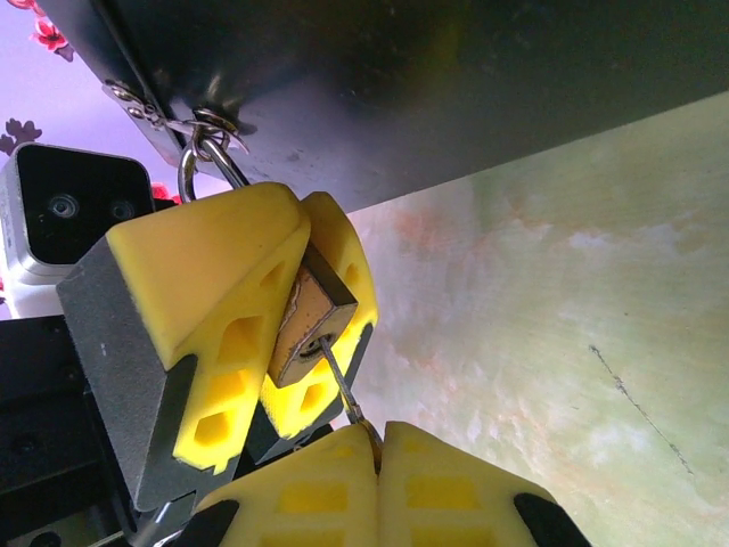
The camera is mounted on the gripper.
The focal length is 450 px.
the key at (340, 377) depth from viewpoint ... 0.11 meters
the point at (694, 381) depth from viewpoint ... 0.10 meters
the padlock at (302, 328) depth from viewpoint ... 0.09 meters
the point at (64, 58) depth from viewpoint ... 0.62 meters
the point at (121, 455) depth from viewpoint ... 0.09 meters
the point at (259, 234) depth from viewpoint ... 0.09 meters
